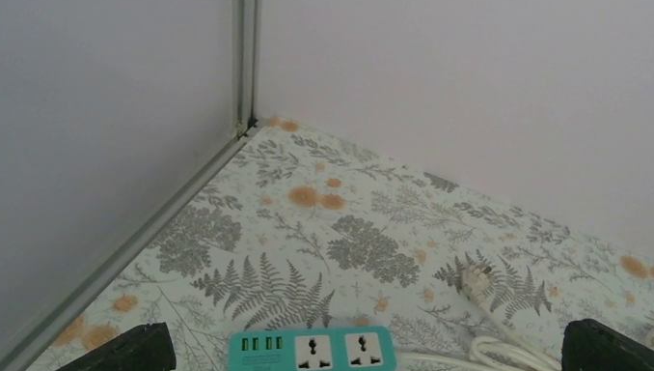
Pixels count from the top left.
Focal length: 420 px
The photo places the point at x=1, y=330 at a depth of 41.3 cm.
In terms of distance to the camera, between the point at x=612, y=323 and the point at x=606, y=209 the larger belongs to the point at x=606, y=209.
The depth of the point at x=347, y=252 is 52.3 cm.
